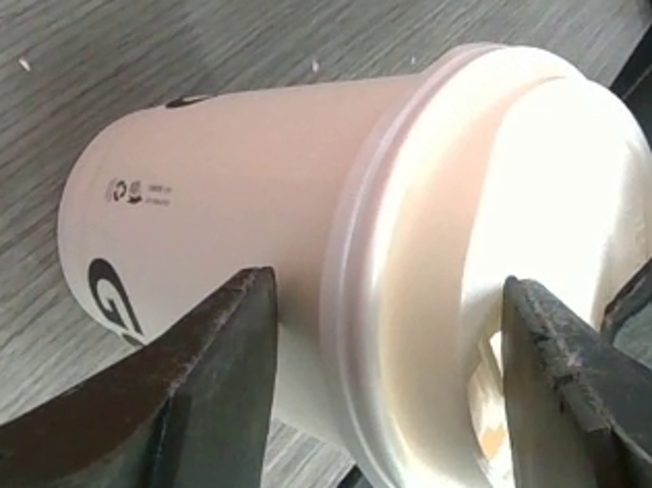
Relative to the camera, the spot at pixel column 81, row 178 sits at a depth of 213 mm.
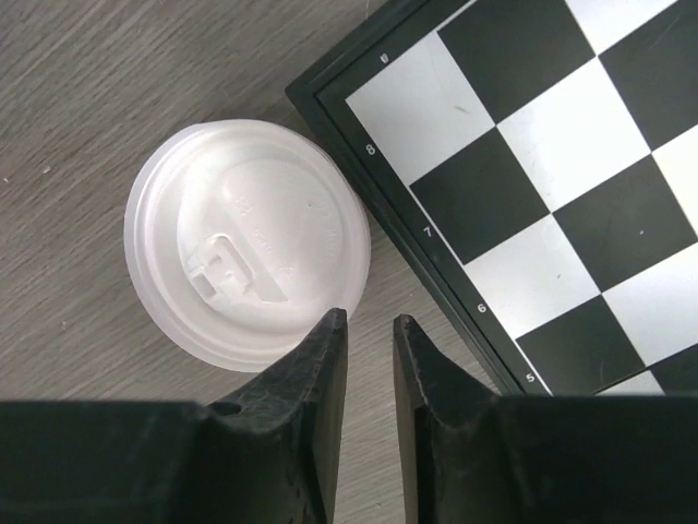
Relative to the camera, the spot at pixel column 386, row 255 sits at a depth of 195 mm.
